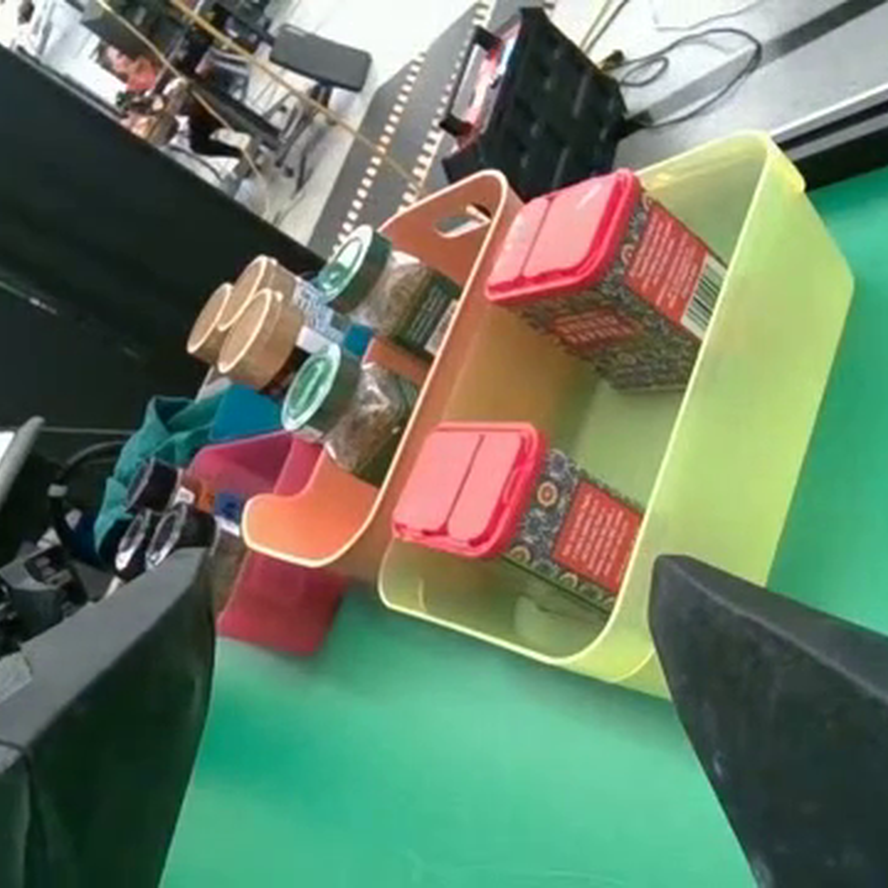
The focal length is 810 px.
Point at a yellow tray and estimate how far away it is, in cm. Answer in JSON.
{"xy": [694, 447], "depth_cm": 23.0}
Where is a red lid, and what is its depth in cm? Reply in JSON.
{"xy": [477, 467], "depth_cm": 27.5}
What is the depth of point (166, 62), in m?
4.431
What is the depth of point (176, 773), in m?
0.093
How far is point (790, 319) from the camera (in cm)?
25.8
